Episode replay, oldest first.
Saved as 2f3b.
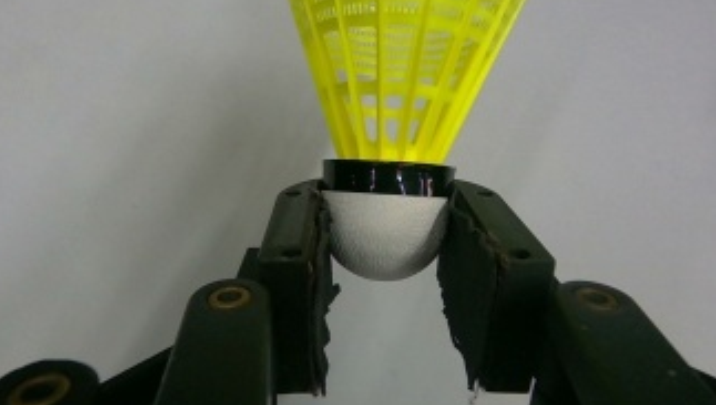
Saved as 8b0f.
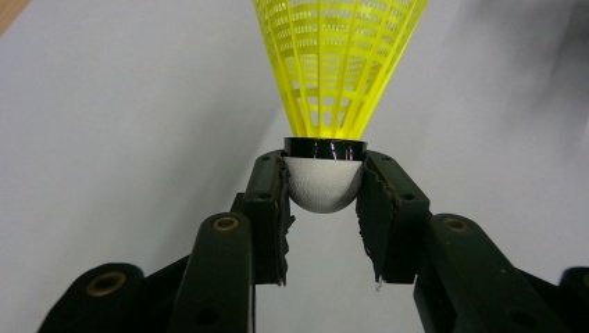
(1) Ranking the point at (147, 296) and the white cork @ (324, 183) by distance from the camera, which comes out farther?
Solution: the white cork @ (324, 183)
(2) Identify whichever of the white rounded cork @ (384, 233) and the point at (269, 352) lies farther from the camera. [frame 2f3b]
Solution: The white rounded cork @ (384, 233) is more distant.
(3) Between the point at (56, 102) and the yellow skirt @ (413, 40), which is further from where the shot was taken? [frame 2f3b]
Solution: The farther one is the point at (56, 102).
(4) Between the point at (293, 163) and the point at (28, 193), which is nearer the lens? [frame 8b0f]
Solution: the point at (293, 163)
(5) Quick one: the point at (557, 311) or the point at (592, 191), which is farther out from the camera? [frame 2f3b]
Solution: The more distant is the point at (592, 191).
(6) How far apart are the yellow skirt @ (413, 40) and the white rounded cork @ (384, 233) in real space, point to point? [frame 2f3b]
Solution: Somewhere around 36 millimetres.
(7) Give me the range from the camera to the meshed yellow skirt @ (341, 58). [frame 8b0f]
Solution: The meshed yellow skirt @ (341, 58) sits about 85 millimetres away.
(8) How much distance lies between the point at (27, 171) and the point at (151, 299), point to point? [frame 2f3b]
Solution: Around 65 millimetres, point to point.
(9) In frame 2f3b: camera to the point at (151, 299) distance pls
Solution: The point at (151, 299) sits about 157 millimetres away.
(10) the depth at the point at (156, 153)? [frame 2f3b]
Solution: The point at (156, 153) sits about 171 millimetres away.
